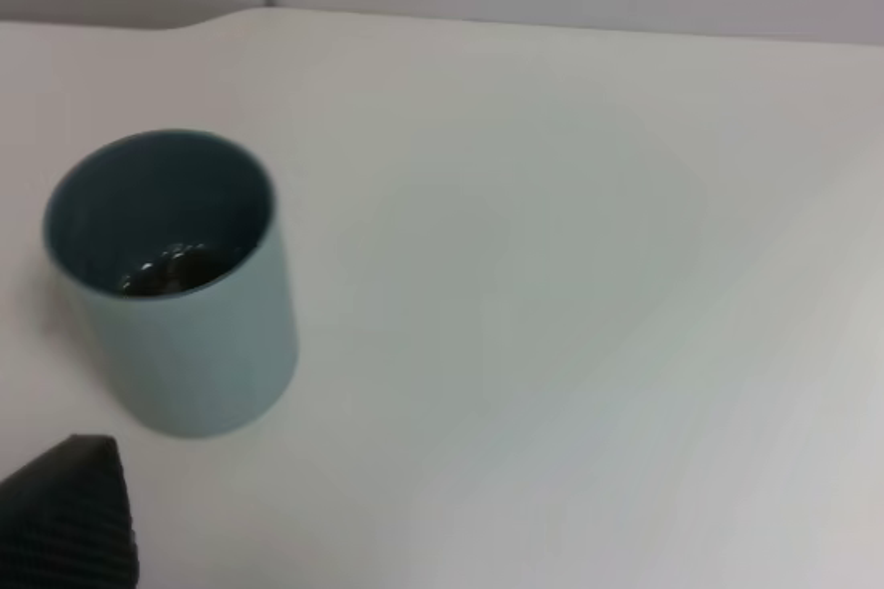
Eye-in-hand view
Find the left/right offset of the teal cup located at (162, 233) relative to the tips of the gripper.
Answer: left: 12.8 cm
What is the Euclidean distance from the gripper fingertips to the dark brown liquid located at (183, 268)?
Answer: approx. 27.7 cm
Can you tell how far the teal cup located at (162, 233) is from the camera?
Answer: approx. 34.8 cm
